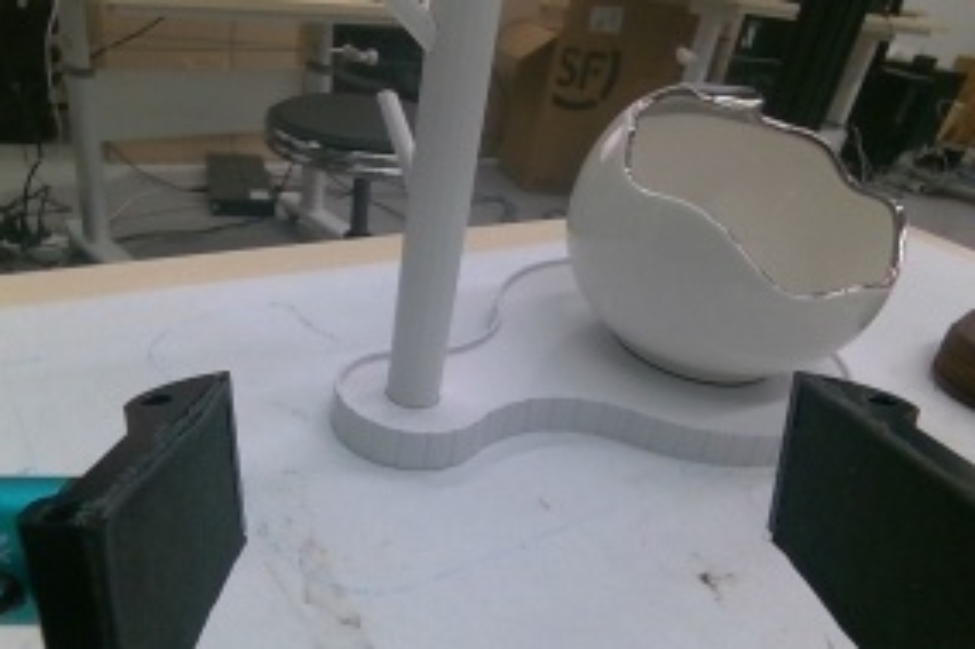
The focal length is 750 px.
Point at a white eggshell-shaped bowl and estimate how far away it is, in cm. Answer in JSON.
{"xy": [726, 242], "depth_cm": 26.1}
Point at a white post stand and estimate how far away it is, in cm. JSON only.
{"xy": [444, 207], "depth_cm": 23.6}
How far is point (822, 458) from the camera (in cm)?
9.6
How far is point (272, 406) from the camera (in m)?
0.285
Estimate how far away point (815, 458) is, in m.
0.098
